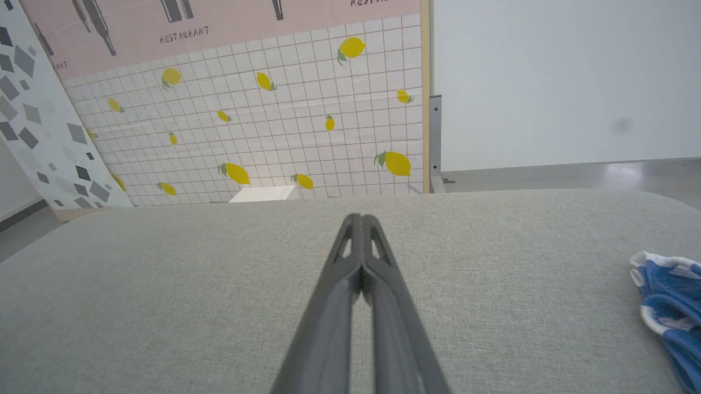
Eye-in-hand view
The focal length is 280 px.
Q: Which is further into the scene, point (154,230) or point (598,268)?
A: Point (154,230).
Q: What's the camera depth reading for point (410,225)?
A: Approx. 34.0 cm.
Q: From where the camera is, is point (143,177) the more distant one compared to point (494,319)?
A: Yes.
